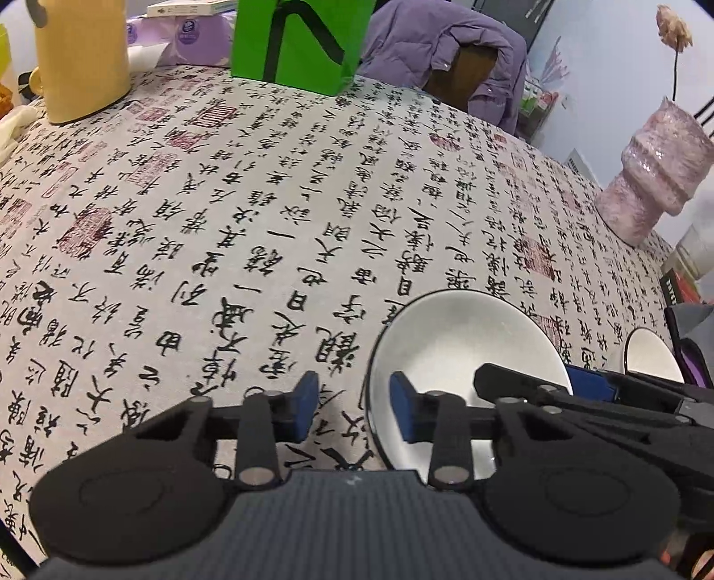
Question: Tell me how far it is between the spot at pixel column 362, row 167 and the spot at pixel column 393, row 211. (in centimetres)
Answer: 6.7 centimetres

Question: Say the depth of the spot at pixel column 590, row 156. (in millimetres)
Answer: 1043 millimetres

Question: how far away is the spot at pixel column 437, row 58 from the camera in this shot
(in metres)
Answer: 0.824 metres

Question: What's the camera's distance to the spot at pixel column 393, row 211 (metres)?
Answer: 0.288 metres

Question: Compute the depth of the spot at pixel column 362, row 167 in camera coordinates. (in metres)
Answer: 0.317 metres

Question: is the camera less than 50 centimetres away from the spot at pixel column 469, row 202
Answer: yes

